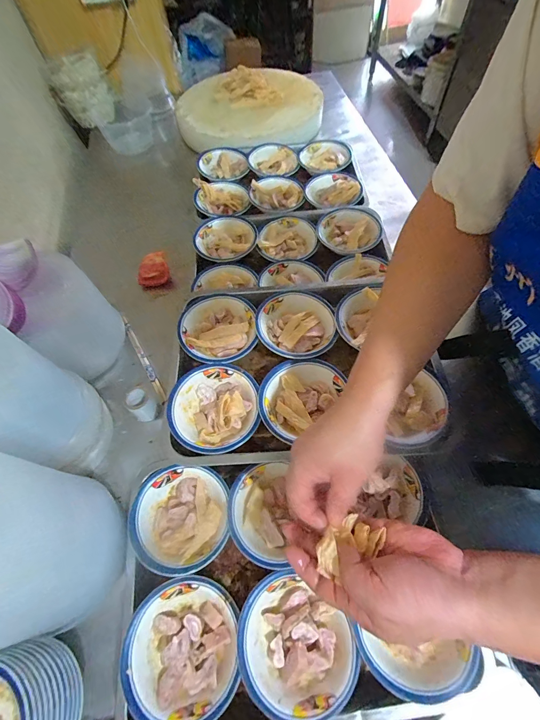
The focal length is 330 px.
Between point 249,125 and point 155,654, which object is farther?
point 249,125

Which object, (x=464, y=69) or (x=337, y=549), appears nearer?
(x=337, y=549)

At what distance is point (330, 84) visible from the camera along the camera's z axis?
3.430 feet

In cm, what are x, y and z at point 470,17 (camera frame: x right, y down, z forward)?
(96.7, -164.8, 159.4)

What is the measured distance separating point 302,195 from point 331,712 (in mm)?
831

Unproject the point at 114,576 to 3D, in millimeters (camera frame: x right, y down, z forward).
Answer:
(-197, 276, 421)

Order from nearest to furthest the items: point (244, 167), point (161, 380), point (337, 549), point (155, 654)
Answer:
point (337, 549)
point (155, 654)
point (161, 380)
point (244, 167)

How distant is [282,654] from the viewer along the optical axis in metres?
0.364

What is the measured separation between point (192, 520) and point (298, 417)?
0.625ft

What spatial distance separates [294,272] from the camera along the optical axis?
2.043 ft

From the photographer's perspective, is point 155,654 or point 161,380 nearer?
point 155,654

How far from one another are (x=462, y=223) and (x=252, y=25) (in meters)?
2.622

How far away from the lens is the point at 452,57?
1.674m

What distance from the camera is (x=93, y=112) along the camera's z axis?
35.71 inches

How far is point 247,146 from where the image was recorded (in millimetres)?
822

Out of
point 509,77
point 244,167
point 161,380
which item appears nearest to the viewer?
point 509,77

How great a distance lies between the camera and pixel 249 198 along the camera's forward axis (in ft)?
2.440

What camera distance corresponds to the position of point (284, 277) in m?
0.626

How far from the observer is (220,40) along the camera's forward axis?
1.886 meters

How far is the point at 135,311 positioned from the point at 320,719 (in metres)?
0.643

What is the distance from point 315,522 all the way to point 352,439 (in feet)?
0.303

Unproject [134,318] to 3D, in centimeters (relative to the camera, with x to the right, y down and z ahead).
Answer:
(-27.2, -8.4, 66.2)

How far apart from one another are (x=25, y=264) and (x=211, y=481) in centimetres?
40.2
